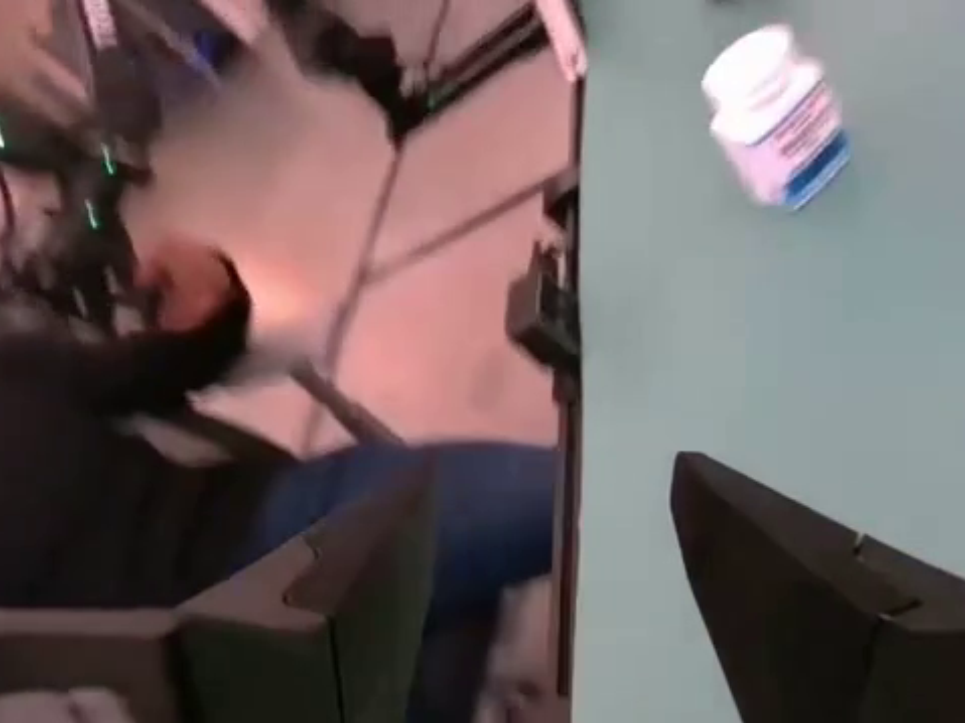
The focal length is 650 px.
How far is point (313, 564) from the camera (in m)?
0.067
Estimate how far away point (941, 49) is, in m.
0.348
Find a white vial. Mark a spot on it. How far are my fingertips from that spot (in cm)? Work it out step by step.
Where the fingertips would meet: at (553, 477), depth ≈ 10.9 cm
White vial: at (776, 121), depth ≈ 31.9 cm
Ahead = object depth − fingertip depth = 31.9 − 10.9 = 21.0 cm
Right of the fingertips ≈ 13.1 cm
Down from the fingertips ≈ -13.9 cm
Straight-line distance = √(ahead² + right² + down²) = √(21.0² + 13.1² + (-13.9)²) = 28.4 cm
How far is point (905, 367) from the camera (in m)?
0.275
